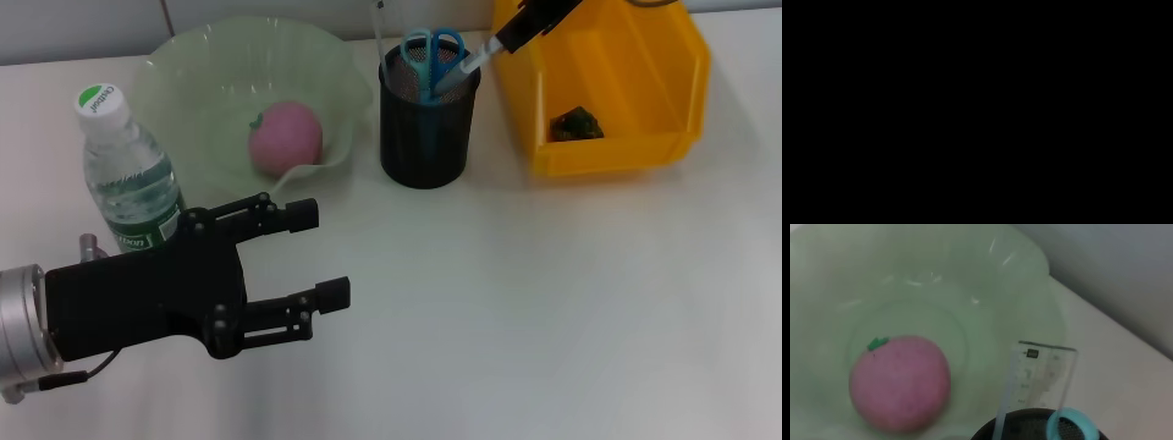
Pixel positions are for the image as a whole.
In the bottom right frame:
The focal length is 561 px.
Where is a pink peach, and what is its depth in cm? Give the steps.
Location: (899, 383)
Edges: (849, 384), (950, 384)
Size in the image = 950 - 849 = 101 px
Actual size ≈ 6.6 cm
Depth = focal length * actual size / size in the image = 561 * 6.6 / 101 = 36.7 cm
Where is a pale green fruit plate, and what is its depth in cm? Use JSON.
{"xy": [794, 291], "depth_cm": 40.5}
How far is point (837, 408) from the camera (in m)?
0.39
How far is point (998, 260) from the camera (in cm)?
41.8
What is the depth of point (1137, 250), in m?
0.39
